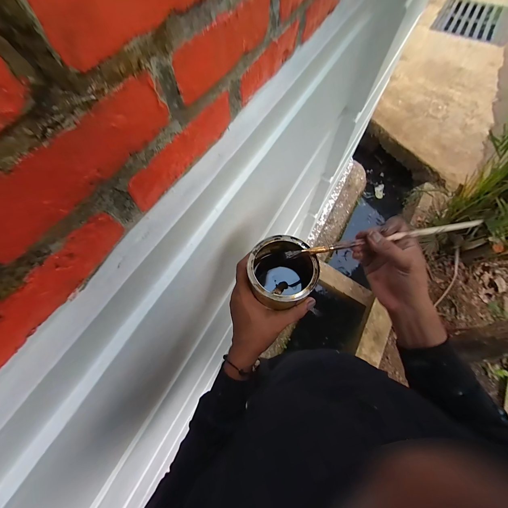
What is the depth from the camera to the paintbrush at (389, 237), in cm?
32.9
